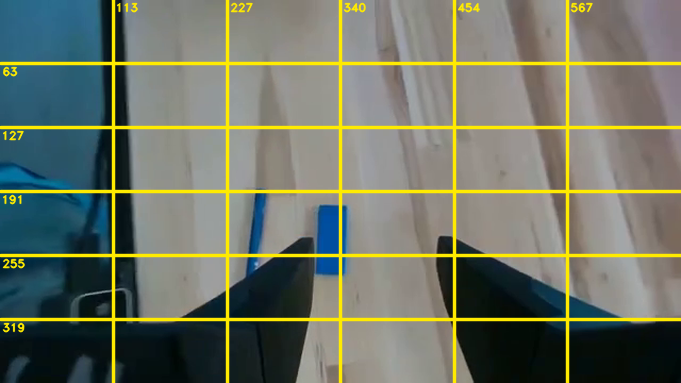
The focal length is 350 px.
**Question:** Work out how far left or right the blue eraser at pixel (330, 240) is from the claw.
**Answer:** It's 23 millimetres left.

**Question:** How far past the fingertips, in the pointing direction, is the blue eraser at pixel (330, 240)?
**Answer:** Looks like 128 millimetres.

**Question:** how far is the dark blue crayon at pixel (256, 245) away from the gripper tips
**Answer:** The gap is 169 millimetres.

